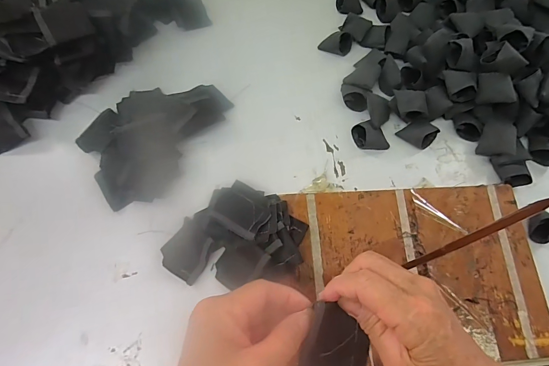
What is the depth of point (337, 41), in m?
0.450
